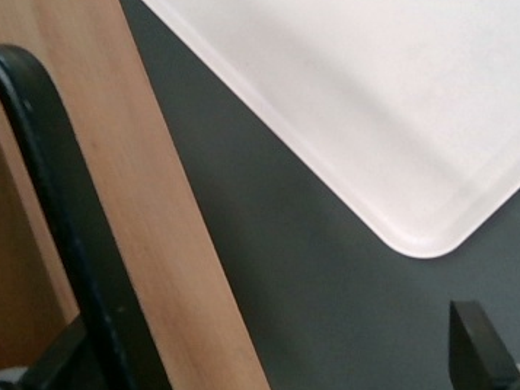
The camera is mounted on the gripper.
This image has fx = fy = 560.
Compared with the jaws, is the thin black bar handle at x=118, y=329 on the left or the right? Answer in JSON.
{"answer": "left"}
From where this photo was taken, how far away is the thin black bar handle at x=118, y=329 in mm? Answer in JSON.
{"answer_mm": 115}
